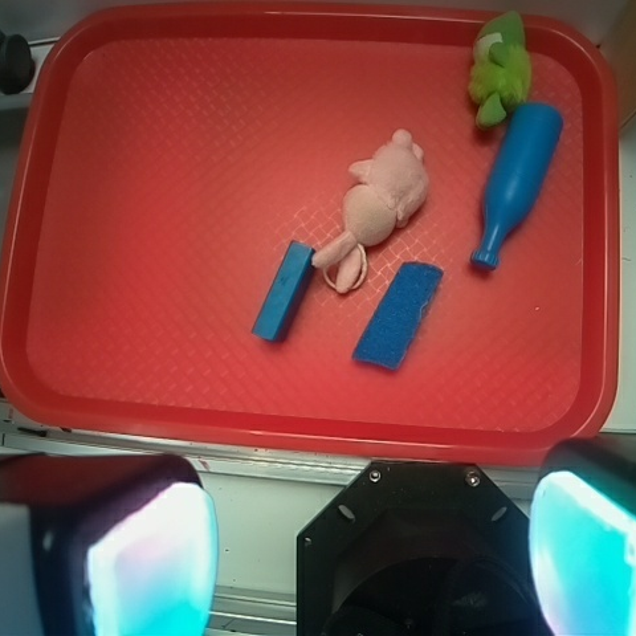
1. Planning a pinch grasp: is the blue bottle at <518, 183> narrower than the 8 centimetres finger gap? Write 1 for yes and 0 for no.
1
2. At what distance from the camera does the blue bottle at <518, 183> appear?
26 centimetres
